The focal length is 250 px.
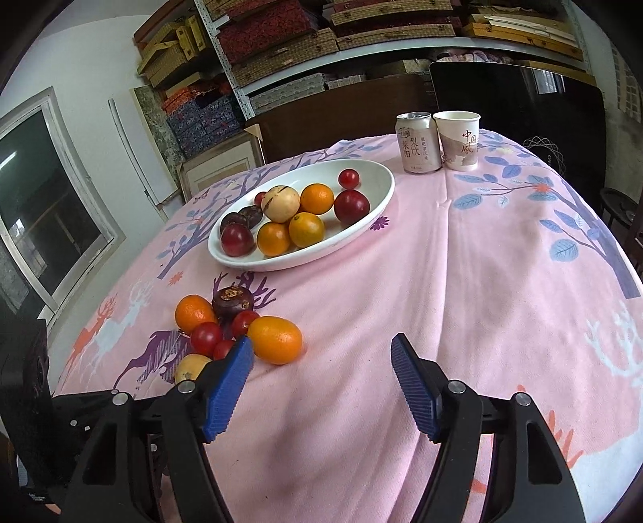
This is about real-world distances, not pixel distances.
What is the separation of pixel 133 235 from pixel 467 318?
1.541m

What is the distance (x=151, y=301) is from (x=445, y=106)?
1109 millimetres

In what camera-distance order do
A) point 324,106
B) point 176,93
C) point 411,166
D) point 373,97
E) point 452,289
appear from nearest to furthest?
point 452,289, point 411,166, point 373,97, point 324,106, point 176,93

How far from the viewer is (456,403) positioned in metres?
0.064

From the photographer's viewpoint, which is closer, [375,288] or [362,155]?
[375,288]

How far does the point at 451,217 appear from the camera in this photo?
0.770 ft

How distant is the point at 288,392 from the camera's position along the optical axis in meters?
0.161

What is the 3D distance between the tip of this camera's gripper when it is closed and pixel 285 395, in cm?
6.4

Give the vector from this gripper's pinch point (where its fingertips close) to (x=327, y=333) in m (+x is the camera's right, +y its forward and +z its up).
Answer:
(0.002, 0.058, -0.009)

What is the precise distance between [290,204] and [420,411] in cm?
21.5

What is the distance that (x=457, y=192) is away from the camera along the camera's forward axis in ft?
0.864

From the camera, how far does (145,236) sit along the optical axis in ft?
3.871

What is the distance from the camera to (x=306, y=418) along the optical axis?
14.2cm

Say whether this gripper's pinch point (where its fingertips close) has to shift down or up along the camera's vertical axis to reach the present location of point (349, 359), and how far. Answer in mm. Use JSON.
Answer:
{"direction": "down", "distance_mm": 23}

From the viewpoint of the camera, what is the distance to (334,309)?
20.3 cm

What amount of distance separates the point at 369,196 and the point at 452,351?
0.729ft

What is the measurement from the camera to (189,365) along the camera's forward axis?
0.164 metres

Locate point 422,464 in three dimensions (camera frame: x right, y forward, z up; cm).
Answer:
(5.4, 9.7, -10.3)

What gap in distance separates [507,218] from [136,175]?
164.1 cm

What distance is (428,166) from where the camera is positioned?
0.318m

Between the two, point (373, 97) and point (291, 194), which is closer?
point (291, 194)

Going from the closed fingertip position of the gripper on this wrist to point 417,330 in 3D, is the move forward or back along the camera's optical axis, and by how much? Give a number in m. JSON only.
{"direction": "forward", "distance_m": 0.034}

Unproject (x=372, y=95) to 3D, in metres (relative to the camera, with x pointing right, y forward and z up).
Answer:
(0.215, 0.849, 0.771)

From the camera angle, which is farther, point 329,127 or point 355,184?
point 329,127

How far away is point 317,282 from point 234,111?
1.349m

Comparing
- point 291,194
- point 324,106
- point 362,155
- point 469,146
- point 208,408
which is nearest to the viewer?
point 208,408

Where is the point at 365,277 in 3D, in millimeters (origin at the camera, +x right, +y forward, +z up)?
(38, 217, -3)
